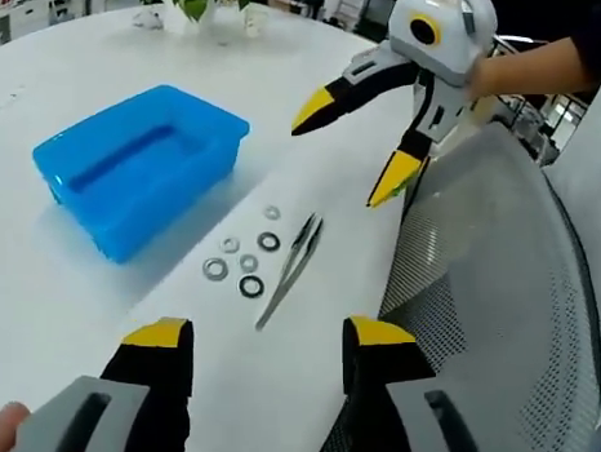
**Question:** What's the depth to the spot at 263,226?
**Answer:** From the lens, the spot at 263,226 is about 0.235 m away.

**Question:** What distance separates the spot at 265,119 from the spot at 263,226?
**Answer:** A string stretched from the spot at 265,119 to the spot at 263,226 would measure 0.187 m.

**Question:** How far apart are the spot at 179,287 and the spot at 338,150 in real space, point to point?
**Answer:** The spot at 338,150 lies at a distance from the spot at 179,287 of about 0.270 m.

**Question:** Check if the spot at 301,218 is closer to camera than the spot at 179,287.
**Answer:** Nope.

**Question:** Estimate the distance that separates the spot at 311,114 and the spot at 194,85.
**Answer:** The spot at 311,114 and the spot at 194,85 sit about 0.255 m from each other.

